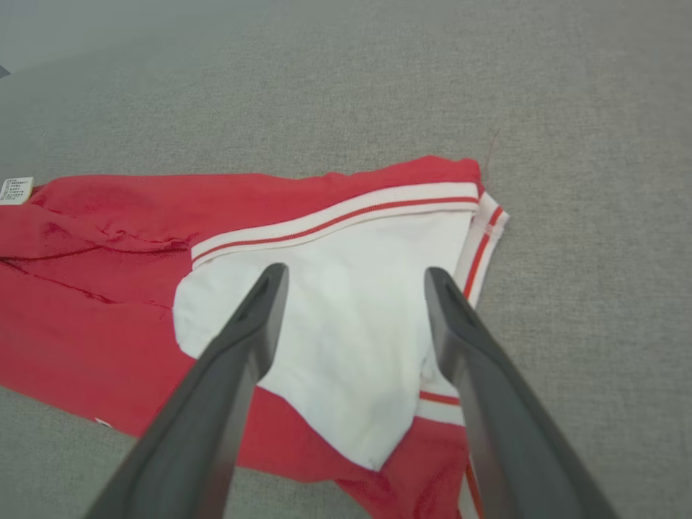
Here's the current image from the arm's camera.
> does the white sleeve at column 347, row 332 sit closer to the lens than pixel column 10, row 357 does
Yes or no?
yes
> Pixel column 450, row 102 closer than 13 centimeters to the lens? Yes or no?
no
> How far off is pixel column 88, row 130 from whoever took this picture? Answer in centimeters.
About 33.0 centimeters.
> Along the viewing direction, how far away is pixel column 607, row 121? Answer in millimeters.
It's about 193 millimeters away.
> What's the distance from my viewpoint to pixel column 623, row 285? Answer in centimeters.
16.1 centimeters from the camera.
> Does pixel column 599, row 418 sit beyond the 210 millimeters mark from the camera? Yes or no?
no
